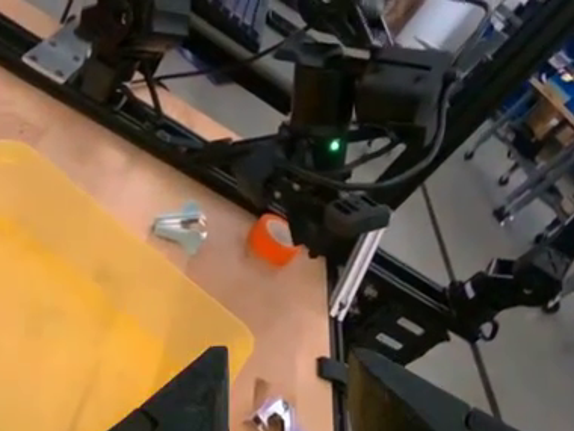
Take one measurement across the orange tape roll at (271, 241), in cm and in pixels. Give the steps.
Physical size ≈ 6.3 cm
Edges: (255, 223), (291, 259)
Apparent size = √((291 - 255)² + (259 - 223)²) = 51 px
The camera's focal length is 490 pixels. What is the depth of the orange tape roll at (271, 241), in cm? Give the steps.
Distance from the camera = focal length × physical size / apparent size = 490 × 6.3 / 51 = 60.5 cm
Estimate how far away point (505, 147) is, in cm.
542.5
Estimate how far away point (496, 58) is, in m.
0.501
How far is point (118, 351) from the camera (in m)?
0.397
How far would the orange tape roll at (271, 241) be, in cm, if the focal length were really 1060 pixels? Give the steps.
Distance from the camera = focal length × physical size / apparent size = 1060 × 6.3 / 51 = 130.9 cm
